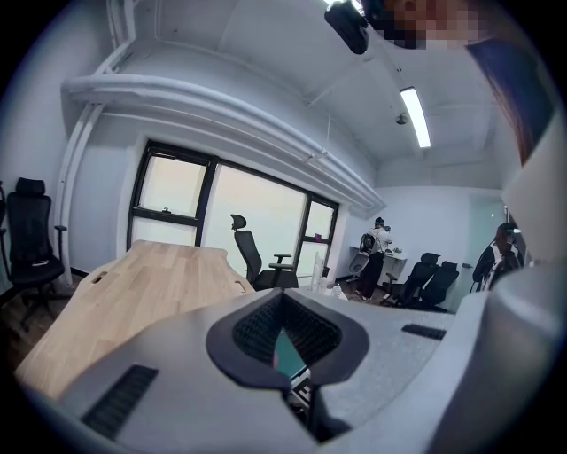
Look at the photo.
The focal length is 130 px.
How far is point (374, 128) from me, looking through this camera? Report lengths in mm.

1990 mm

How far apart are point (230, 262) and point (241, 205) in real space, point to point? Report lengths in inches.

34.3 in

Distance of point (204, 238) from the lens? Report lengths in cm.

163.6 cm

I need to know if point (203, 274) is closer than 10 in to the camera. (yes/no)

No

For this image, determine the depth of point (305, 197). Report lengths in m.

2.444 m

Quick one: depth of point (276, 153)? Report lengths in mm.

1684 mm

